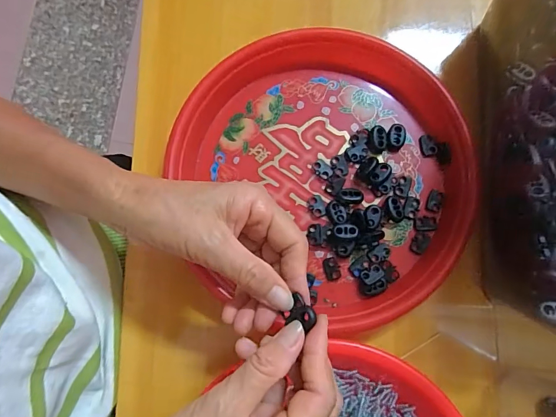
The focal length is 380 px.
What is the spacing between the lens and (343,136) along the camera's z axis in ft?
1.070

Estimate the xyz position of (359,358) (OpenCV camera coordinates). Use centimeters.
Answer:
(6.1, 11.2, 28.2)

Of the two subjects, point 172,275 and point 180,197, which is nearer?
point 180,197

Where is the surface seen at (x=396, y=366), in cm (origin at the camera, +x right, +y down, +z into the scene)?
(8.7, 11.5, 27.7)

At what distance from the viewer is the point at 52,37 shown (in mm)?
928

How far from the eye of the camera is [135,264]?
0.312 m

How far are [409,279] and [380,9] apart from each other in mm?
269

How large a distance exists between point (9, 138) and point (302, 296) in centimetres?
22.9

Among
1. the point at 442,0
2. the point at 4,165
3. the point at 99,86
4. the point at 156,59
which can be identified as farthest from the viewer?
the point at 99,86

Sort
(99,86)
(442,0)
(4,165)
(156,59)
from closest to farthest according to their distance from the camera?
(4,165), (442,0), (156,59), (99,86)

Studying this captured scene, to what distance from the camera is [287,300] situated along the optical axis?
234mm

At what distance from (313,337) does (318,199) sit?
0.416 feet

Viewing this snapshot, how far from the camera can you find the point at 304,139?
0.328 m

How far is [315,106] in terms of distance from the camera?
0.332 meters

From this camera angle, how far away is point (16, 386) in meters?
0.240

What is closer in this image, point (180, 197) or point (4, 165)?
point (180, 197)

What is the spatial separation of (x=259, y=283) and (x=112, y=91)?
2.746 ft

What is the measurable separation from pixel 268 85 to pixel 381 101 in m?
0.099

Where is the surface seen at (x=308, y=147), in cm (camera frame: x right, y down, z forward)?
(2.6, -5.2, 32.6)

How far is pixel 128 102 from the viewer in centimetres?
45.7

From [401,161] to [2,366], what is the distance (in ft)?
1.022

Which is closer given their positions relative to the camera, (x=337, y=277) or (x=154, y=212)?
(x=154, y=212)

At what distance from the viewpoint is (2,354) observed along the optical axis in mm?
232
